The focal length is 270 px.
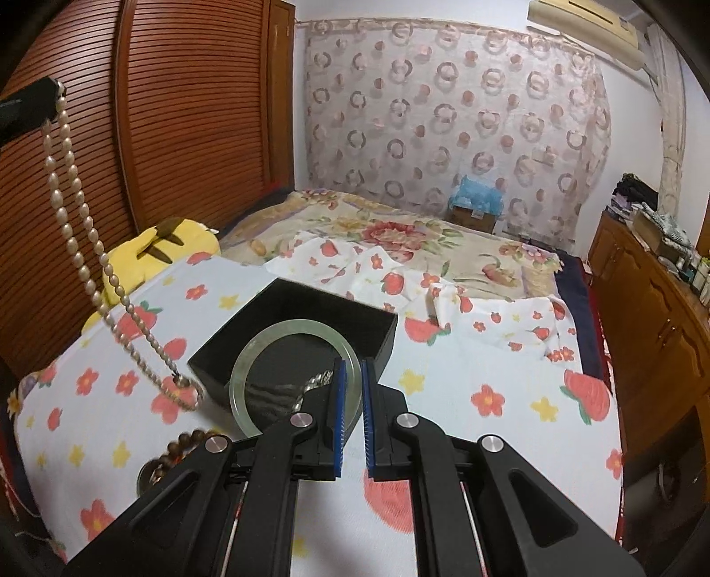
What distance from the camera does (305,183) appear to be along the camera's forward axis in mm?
2225

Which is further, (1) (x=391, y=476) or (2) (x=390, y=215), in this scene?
(2) (x=390, y=215)

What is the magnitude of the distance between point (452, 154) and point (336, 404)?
200.2 cm

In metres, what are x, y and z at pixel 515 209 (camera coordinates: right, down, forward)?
(1.154, -0.640, 1.626)

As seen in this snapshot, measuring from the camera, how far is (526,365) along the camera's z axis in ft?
0.815

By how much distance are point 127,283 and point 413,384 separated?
63.2 cm

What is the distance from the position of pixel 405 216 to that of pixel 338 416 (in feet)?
4.245

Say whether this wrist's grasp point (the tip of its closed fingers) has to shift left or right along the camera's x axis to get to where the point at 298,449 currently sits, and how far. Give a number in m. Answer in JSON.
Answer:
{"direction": "left", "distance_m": 0.017}

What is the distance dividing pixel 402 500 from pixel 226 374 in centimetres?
15.9

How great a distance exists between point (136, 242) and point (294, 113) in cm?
187.1

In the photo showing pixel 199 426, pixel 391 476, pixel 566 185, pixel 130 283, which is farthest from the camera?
pixel 566 185

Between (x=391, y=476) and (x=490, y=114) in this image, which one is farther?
(x=490, y=114)

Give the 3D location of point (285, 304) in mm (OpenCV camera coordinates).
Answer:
(-69, 5, 271)

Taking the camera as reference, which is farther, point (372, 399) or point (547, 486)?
point (372, 399)

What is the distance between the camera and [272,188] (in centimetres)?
128.8

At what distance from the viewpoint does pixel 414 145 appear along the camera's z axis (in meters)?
1.706

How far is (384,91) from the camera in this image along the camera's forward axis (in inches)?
60.10

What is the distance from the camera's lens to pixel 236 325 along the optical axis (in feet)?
0.746

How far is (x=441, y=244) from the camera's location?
1.073 meters

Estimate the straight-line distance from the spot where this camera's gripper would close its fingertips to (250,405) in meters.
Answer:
0.061

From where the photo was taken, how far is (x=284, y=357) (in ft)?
0.467

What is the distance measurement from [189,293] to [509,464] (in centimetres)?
40.1

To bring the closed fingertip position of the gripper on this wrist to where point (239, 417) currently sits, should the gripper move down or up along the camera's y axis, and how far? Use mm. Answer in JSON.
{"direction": "down", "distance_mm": 27}

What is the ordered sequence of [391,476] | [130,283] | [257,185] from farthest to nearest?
1. [257,185]
2. [130,283]
3. [391,476]

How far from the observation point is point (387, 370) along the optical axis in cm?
25.3

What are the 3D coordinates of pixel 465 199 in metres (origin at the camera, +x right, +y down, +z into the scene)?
(0.778, -0.699, 1.699)

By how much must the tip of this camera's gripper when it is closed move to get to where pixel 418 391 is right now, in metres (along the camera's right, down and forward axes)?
(0.057, 0.047, 0.104)
